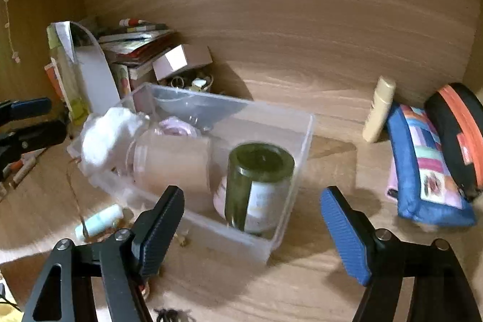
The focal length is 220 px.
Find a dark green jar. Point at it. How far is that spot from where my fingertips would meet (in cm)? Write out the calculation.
Where the fingertips would meet: at (252, 195), depth ≈ 12.9 cm
Dark green jar: at (259, 172), depth ≈ 12.3 cm
Ahead = object depth - fingertip depth = 12.3 - 12.9 = -0.6 cm
Right of the fingertips ≈ 0.4 cm
Down from the fingertips ≈ -1.5 cm
Straight-line distance = sqrt(ahead^2 + right^2 + down^2) = sqrt((-0.6)^2 + 0.4^2 + (-1.5)^2) = 1.7 cm
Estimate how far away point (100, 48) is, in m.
0.264
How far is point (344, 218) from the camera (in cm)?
8.0
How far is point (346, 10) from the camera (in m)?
0.253
